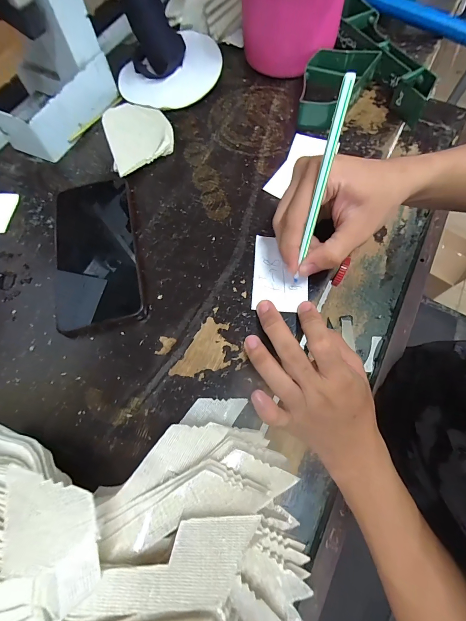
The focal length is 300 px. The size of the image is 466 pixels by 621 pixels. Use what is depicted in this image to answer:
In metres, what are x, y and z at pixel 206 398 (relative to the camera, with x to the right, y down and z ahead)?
(-0.020, 0.068, 0.232)

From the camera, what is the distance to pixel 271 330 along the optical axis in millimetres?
238

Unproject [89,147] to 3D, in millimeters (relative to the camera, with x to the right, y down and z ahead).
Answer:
(-171, -194, 359)

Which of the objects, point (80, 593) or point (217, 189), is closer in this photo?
point (80, 593)

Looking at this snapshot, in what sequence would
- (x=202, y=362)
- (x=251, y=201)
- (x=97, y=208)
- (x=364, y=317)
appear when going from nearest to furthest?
(x=202, y=362) < (x=251, y=201) < (x=97, y=208) < (x=364, y=317)

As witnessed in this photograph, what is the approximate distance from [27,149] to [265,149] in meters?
0.277

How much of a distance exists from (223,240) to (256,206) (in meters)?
0.053

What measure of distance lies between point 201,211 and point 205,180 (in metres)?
0.044

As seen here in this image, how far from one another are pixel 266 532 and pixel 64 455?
15.4cm

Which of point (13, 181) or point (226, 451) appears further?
point (13, 181)

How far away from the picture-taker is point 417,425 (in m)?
0.352

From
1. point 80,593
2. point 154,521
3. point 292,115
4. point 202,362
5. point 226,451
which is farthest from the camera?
point 292,115

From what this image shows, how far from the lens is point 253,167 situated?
330mm

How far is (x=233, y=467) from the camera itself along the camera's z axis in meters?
0.182

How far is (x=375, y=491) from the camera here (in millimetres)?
270

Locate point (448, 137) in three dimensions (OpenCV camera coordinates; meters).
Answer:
(0.547, -0.440, 0.766)

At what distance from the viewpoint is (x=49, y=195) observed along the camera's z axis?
0.329 metres

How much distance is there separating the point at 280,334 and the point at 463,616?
259mm

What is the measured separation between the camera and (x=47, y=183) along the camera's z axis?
0.338 metres

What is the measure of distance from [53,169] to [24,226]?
0.274ft

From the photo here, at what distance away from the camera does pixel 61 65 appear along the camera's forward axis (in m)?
0.347

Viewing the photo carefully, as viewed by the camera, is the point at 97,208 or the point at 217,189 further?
the point at 97,208

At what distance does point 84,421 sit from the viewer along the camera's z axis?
231mm
